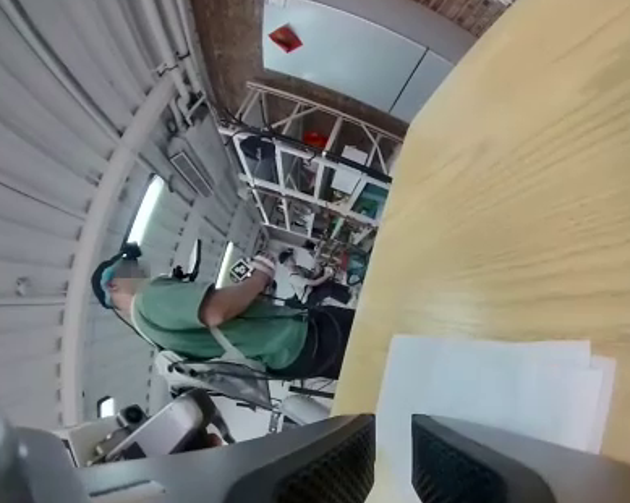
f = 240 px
(1) The spot at [277, 88] is further than the spot at [517, 356] by how much? Give it in millimeters.
Solution: roughly 2199 mm
(2) Using depth, how far is the spot at [284, 86] from the spot at [519, 346]? Give it in millimeters.
Solution: roughly 2725 mm
(3) Camera-to-spot at [551, 181] range? Give it in millimeters.
Solution: roughly 87 mm
(4) Out of the spot at [358, 188] and the flat tissue at [498, 384], which one is the farther away?
Solution: the spot at [358, 188]
(5) Estimate depth: the spot at [284, 86]. Give it in millimeters.
Solution: roughly 2243 mm
(6) Compare the spot at [519, 346] with the spot at [486, 285]: which one is closer to the camera?
Solution: the spot at [519, 346]
(7) What's the spatial distance between the spot at [358, 188] and the flat tissue at [498, 384]? Give it in millimeters.
Solution: roughly 2516 mm
(8) Next, the distance between the spot at [551, 181] and the spot at [486, 285]. Give it in millimeters.
Solution: roughly 68 mm
